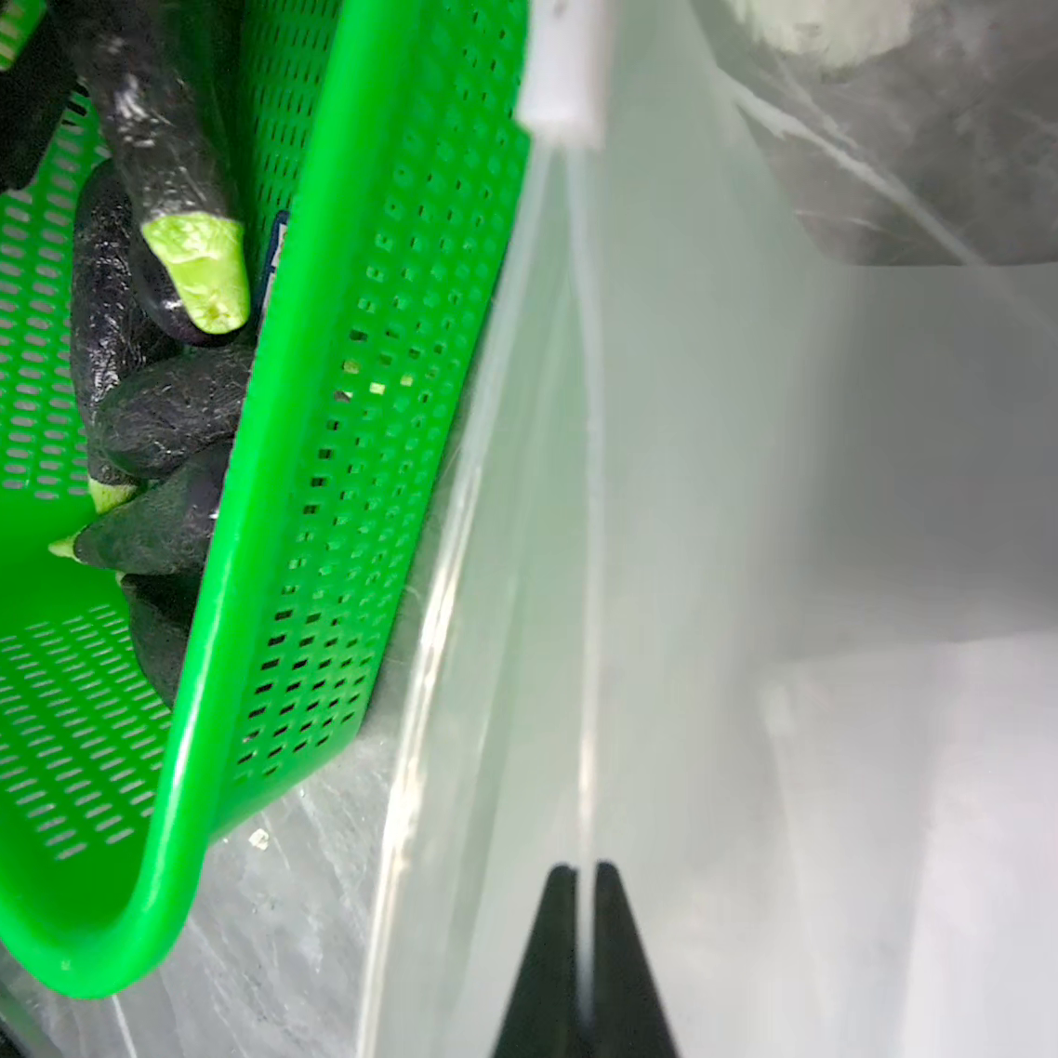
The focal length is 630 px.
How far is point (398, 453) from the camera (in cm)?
18.3
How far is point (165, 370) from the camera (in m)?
0.253
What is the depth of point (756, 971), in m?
0.176
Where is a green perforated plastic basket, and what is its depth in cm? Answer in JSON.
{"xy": [75, 792], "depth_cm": 22.3}
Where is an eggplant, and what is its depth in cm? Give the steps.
Location: (175, 404)
Endpoints: (153, 364), (202, 446)
Size in the image = √((202 - 153)² + (446 - 364)²) = 96 px
Physical size ≈ 3.9 cm
Depth = focal length × physical size / size in the image = 630 × 3.9 / 96 = 25.6 cm
